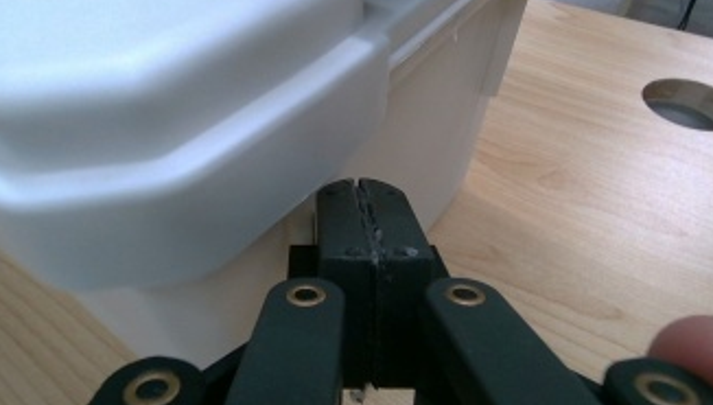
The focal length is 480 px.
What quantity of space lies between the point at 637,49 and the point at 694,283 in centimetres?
18.5

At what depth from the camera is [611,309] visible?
19.5 cm

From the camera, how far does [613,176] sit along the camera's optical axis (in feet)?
0.80

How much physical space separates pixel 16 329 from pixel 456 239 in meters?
0.19

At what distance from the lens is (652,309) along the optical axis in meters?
0.20

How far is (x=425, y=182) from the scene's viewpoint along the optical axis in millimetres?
182

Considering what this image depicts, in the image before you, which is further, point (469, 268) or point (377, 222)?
point (469, 268)

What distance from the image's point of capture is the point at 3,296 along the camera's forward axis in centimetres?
19.2

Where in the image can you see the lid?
[97,73]

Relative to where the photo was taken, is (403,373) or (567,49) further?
(567,49)

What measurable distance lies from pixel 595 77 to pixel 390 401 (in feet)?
0.79

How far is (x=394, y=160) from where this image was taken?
13.8 cm

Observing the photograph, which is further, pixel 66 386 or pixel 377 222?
pixel 66 386

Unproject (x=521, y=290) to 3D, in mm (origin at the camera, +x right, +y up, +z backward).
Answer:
(67, -36, -200)

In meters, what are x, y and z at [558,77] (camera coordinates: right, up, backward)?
(0.124, 0.077, -0.302)

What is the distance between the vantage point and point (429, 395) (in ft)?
0.25

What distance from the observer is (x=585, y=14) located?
0.36 metres
